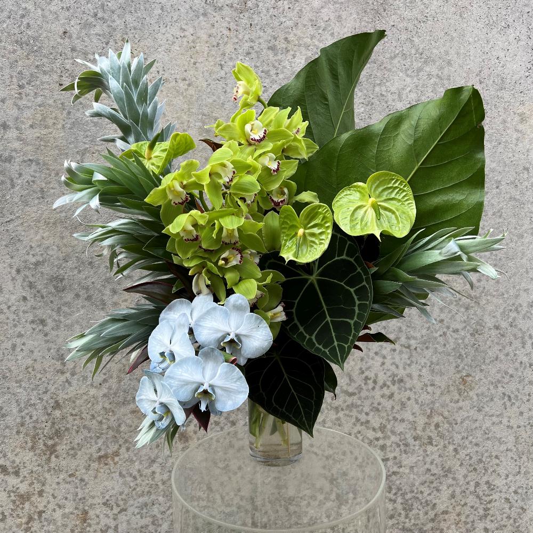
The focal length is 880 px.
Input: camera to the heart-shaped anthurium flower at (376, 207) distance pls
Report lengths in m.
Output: 1.20
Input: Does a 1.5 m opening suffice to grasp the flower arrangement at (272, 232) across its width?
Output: Yes
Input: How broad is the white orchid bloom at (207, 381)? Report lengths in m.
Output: 0.11
